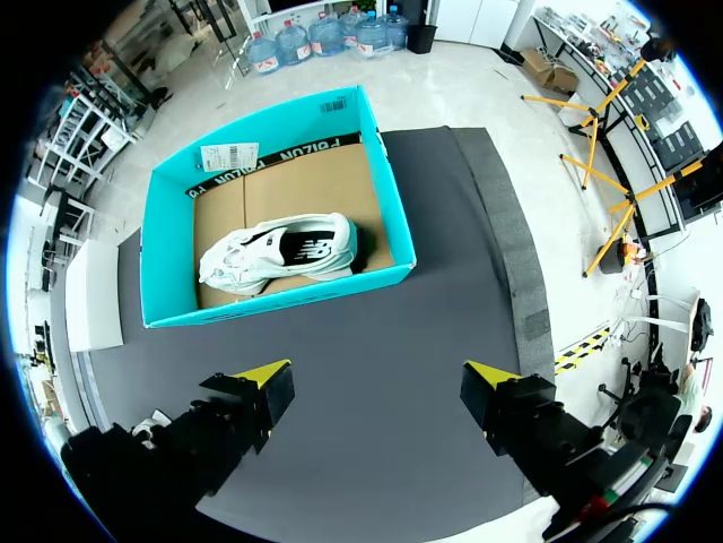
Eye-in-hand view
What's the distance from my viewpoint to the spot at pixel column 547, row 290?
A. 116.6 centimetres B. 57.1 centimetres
A
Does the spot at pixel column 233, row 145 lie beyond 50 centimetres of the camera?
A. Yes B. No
B
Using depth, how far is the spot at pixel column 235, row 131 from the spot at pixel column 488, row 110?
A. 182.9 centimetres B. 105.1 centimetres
A
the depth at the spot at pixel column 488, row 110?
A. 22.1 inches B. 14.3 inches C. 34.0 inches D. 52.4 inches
D
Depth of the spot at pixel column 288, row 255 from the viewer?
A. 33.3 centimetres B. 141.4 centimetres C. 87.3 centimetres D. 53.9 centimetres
A
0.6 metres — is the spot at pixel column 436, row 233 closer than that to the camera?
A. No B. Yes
B
